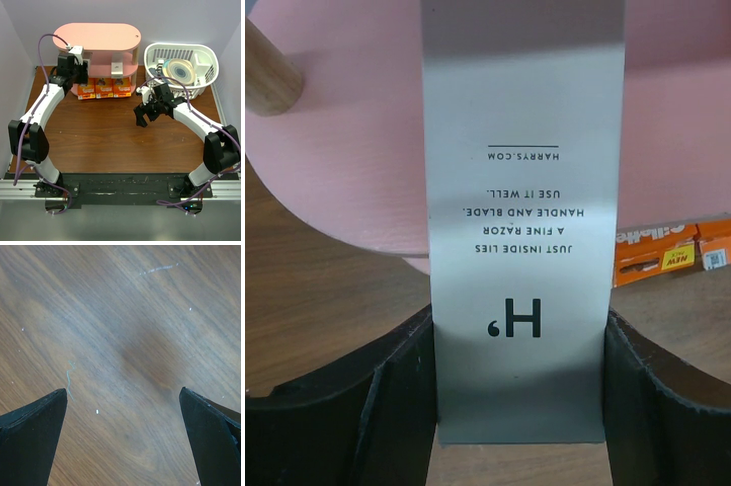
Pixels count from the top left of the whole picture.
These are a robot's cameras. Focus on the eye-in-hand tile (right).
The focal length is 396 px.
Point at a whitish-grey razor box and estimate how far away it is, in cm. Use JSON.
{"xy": [522, 202], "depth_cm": 11.2}
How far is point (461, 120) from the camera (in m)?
0.11
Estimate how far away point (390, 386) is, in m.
0.09
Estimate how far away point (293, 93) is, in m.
0.18
